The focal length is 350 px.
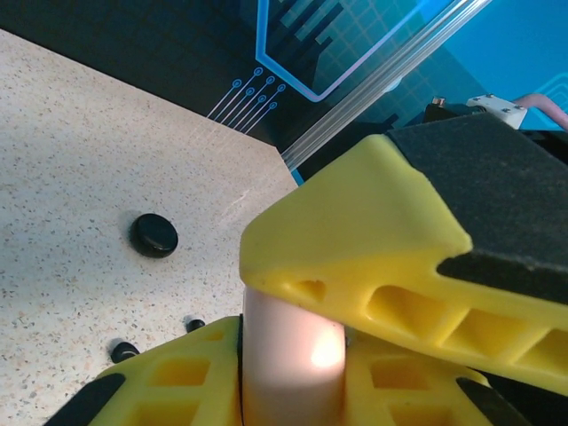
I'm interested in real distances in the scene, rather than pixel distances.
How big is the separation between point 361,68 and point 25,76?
594mm

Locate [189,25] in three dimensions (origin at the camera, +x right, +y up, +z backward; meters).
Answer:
(-0.132, 0.261, -0.478)

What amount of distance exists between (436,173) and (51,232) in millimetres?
311

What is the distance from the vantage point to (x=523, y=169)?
0.06 m

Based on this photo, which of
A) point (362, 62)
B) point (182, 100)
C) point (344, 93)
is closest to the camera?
point (182, 100)

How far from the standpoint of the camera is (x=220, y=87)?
59.7cm

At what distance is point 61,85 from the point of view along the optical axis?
15.61 inches

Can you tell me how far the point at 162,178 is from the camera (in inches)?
17.06

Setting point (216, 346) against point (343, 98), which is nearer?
point (216, 346)

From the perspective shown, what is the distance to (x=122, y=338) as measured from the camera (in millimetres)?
272

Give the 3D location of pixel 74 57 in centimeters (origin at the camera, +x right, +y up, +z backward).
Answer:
(-27.1, 20.0, -44.1)

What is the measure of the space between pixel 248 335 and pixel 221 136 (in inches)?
23.92

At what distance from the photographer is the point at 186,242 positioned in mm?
397

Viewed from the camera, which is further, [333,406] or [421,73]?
[421,73]

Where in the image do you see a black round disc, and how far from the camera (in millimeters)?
[153,235], 338 millimeters

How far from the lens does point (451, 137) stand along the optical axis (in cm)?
7.2

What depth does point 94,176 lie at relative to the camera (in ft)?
1.15

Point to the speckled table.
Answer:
(80,177)
